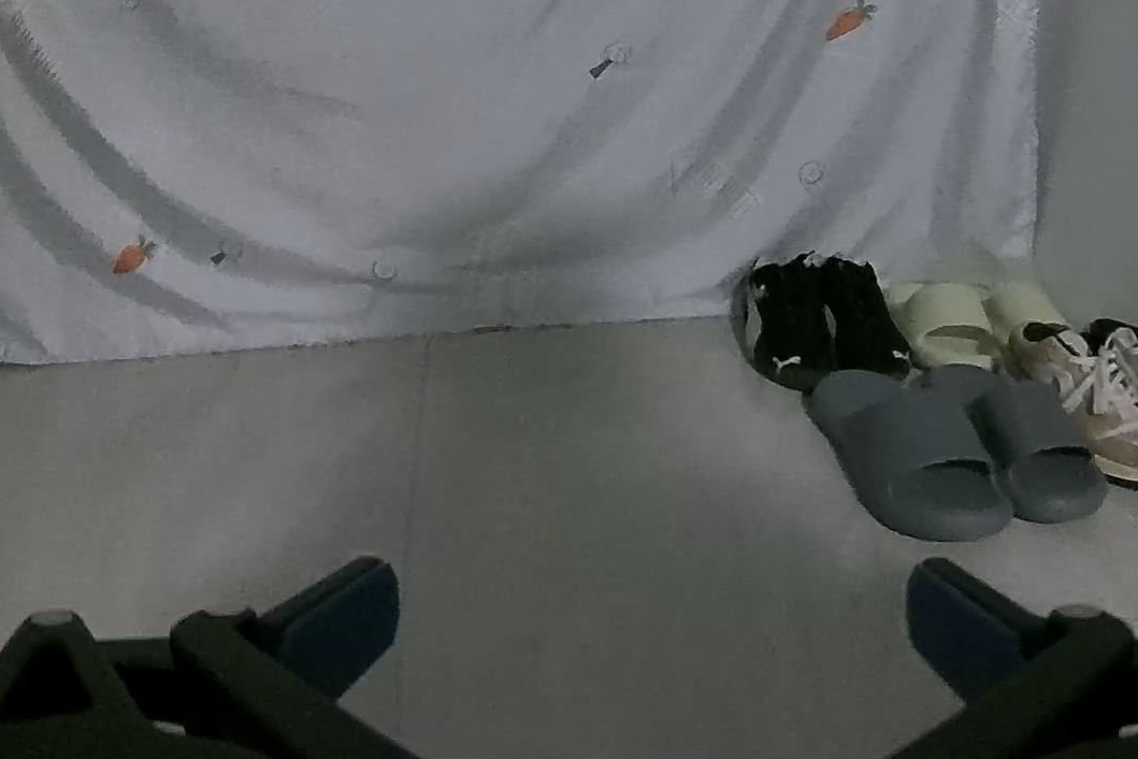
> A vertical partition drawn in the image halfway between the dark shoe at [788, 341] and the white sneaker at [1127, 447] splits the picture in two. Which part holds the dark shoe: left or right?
left
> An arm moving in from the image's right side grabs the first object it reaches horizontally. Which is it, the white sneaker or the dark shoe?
the white sneaker
